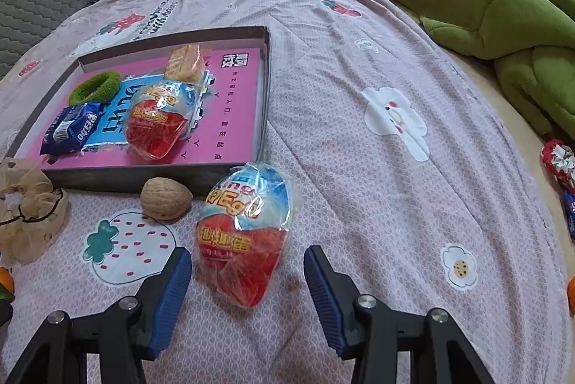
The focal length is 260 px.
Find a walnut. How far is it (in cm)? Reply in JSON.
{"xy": [167, 204], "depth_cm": 15.9}
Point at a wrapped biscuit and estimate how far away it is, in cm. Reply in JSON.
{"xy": [185, 62], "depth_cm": 24.1}
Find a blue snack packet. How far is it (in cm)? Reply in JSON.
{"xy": [73, 129], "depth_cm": 21.2}
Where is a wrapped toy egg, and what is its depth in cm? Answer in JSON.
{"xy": [243, 232], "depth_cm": 11.7}
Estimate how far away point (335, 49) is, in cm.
28.6
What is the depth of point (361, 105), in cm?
22.3
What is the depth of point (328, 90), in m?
0.240
